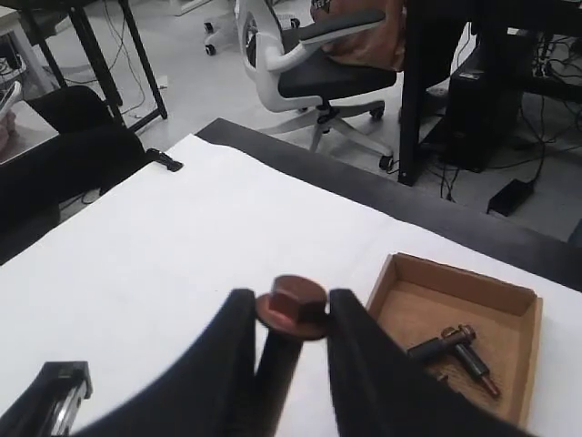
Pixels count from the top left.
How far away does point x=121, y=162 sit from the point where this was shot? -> 117.1 centimetres
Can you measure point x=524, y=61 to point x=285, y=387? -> 193.2 centimetres
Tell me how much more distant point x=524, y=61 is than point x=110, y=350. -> 122.5 centimetres
